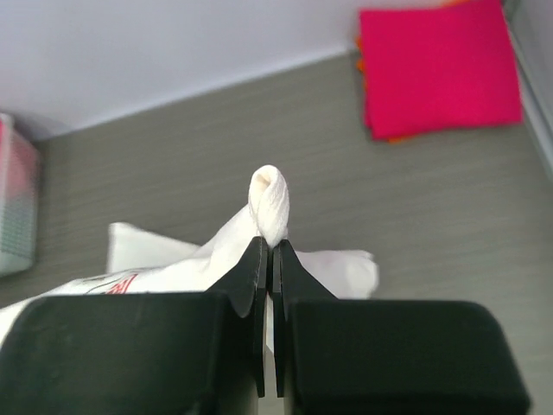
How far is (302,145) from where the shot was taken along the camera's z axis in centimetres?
59.1

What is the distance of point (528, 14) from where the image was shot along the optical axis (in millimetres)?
538

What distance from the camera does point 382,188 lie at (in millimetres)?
533

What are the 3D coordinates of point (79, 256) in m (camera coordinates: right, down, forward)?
(-0.376, 0.094, 0.638)

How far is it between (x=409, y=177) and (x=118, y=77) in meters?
0.56

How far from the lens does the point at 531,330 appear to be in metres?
0.43

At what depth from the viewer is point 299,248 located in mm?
537

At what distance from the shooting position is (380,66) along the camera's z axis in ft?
1.77

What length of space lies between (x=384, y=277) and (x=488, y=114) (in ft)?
0.94

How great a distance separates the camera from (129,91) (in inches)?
26.85

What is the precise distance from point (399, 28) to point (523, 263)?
40.4cm

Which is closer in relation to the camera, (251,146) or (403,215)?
(403,215)

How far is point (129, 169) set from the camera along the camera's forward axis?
671 millimetres

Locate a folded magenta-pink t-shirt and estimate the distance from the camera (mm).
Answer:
[441,65], 524 mm

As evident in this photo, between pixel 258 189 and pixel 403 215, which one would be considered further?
pixel 403 215

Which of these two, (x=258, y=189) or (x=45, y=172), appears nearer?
(x=258, y=189)

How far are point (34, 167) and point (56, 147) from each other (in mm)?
64

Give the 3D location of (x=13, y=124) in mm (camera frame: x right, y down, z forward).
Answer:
(-571, -177, 723)
